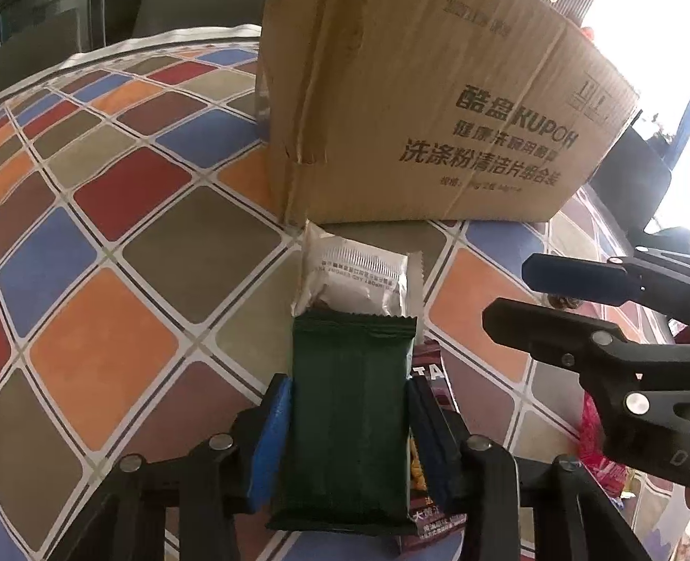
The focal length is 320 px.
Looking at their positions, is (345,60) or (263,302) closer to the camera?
(345,60)

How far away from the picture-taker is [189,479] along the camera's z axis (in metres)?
0.058

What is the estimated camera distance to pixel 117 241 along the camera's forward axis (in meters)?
0.140

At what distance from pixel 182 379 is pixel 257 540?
71 millimetres

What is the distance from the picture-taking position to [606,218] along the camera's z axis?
314mm

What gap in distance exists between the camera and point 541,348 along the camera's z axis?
0.290 feet

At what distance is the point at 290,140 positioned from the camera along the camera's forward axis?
0.119 m

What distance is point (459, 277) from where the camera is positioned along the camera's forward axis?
0.584ft

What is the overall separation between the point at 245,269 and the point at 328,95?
0.291ft

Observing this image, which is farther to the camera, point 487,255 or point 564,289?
point 487,255

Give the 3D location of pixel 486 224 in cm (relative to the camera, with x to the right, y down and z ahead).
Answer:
(10.3, -4.2, 21.4)

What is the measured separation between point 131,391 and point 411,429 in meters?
0.114

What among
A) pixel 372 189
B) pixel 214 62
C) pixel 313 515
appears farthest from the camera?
pixel 214 62

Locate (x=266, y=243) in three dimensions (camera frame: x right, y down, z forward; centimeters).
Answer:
(-4.1, -1.9, 16.0)

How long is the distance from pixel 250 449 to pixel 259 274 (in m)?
0.092

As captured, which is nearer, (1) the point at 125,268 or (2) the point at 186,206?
(1) the point at 125,268

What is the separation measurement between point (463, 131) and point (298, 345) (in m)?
0.122

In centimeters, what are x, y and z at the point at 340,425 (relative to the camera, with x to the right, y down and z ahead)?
(-0.2, 5.2, 10.7)

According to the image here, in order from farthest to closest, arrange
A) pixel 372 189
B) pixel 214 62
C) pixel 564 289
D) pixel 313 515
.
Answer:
pixel 214 62 > pixel 372 189 > pixel 564 289 > pixel 313 515

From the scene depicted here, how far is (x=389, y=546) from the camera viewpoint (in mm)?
93

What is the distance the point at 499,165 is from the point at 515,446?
0.497 feet

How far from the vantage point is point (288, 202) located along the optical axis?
146 mm

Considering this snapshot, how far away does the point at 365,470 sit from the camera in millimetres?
97
